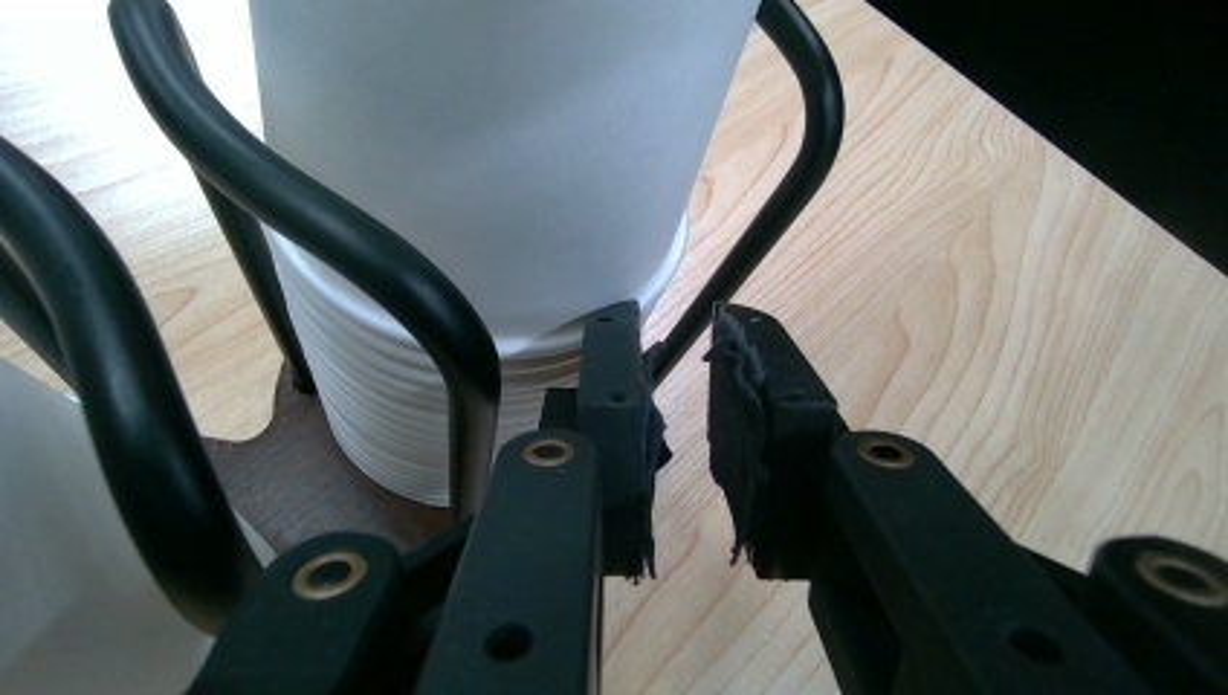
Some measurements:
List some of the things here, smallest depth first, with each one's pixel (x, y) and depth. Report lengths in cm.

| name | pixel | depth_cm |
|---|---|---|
| black metal cup holder | [65, 291] | 5.2 |
| white cup | [545, 157] | 7.7 |

